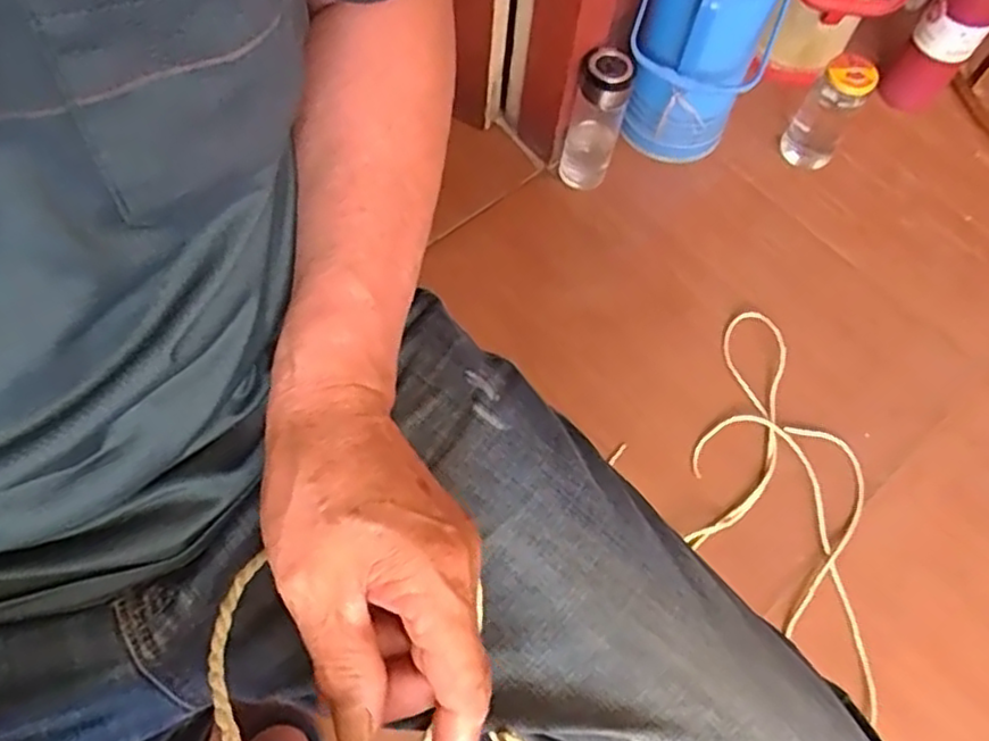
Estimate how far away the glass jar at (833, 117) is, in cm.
99.7
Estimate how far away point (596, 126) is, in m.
0.918
